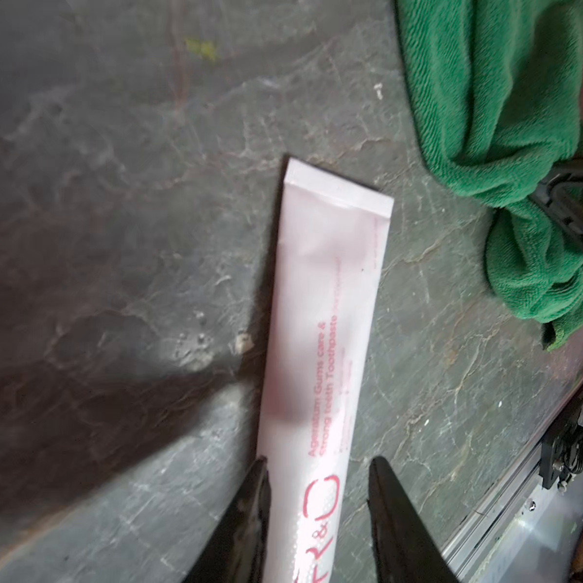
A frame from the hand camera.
[request] Need to know: does aligning with the green cloth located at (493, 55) require a leftward move of the jaws?
(a) Yes
(b) No
[reply] b
[request] Does the direction the gripper faces take it within 4.1cm of the toothpaste tube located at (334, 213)?
(a) Yes
(b) No
[reply] b
[request] wrist view, fingers at the green cloth, up or down?
(a) up
(b) down
[reply] a
[request] How far must you still advance to be level with the toothpaste tube?
(a) 1.9cm
(b) 5.7cm
(c) 3.3cm
(d) 1.1cm
[reply] b
[request] would 7cm of forward travel leave the gripper short of the green cloth
(a) No
(b) Yes
[reply] b
